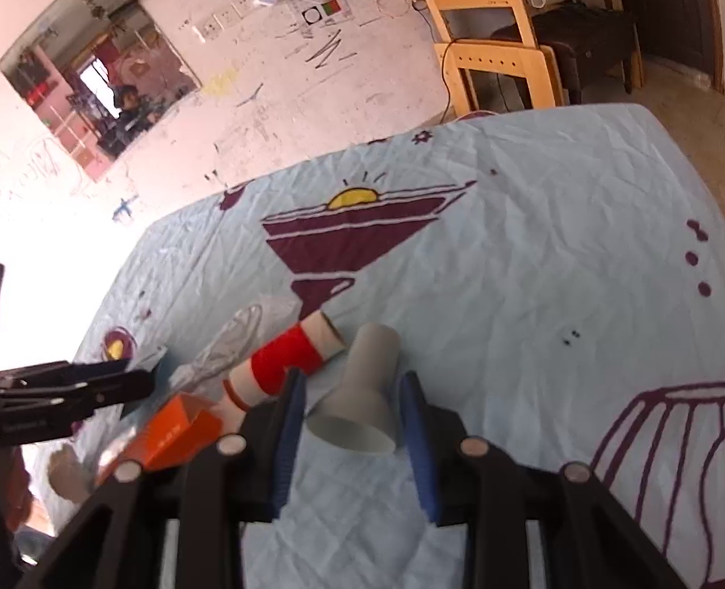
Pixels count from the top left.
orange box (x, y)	[178, 434]
